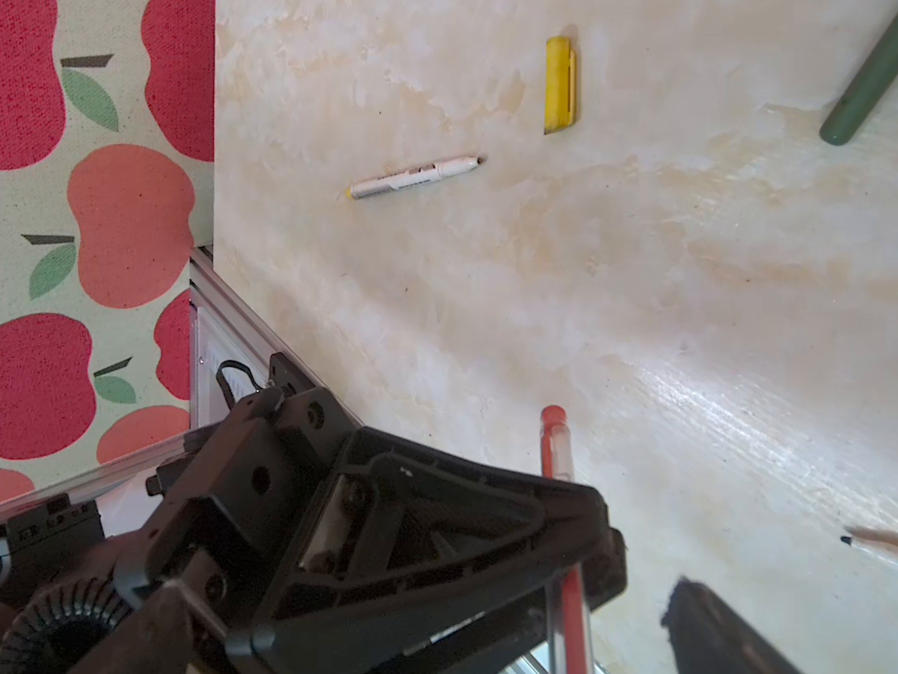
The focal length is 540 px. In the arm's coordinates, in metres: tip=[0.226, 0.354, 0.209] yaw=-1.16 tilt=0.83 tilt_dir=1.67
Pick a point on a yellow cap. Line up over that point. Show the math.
Yellow cap: at (561, 84)
Where the gripper would land: (570, 509)
Gap right in the picture ≈ -0.101 m
Gap up in the picture ≈ 0.112 m
Picture right, in the arm's axes = (cos(yaw), sin(yaw)) = (cos(-1.16), sin(-1.16)) = (0.399, -0.917)
Picture up, in the arm's axes = (-sin(yaw), cos(yaw)) = (0.917, 0.399)
Move = gap right × picture right + gap up × picture up = -0.101 × (0.399, -0.917) + 0.112 × (0.917, 0.399) = (0.062, 0.137) m
Target = tip + move = (0.226, 0.354) + (0.062, 0.137) = (0.288, 0.491) m
Distance to move = √(0.062² + 0.137²) = 0.150 m
Lined up to begin with (within 0.02 m)? 0.150 ≥ 0.02, so no
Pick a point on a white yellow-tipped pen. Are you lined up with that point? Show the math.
White yellow-tipped pen: at (414, 176)
Where the gripper would land: (570, 509)
Gap right in the picture ≈ -0.207 m
Gap up in the picture ≈ 0.069 m
Picture right, in the arm's axes = (cos(yaw), sin(yaw)) = (cos(-1.16), sin(-1.16)) = (0.399, -0.917)
Picture up, in the arm's axes = (-sin(yaw), cos(yaw)) = (0.917, 0.399)
Move = gap right × picture right + gap up × picture up = -0.207 × (0.399, -0.917) + 0.069 × (0.917, 0.399) = (-0.019, 0.217) m
Target = tip + move = (0.226, 0.354) + (-0.019, 0.217) = (0.207, 0.571) m
Distance to move = √((-0.019)² + 0.217²) = 0.218 m
Lined up (within 0.02 m)? 0.218 ≥ 0.02, so no
